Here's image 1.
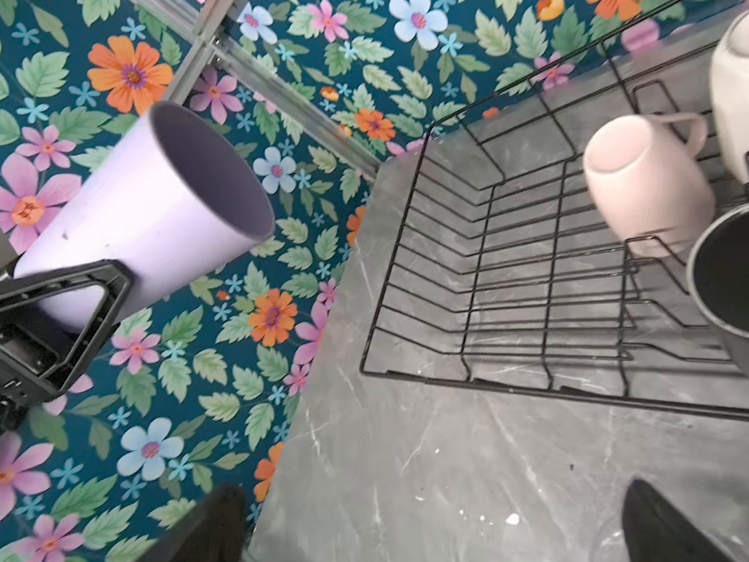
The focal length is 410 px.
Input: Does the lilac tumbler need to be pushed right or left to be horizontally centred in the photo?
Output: right
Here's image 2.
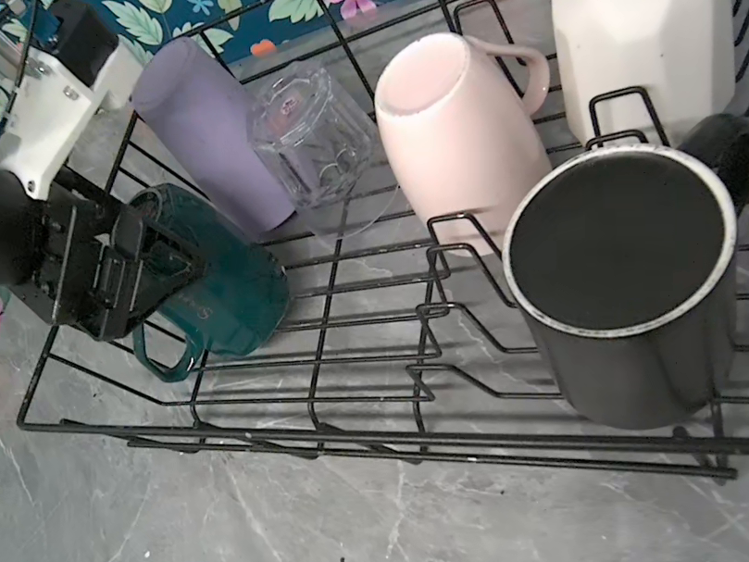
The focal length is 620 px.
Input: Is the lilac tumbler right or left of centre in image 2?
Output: left
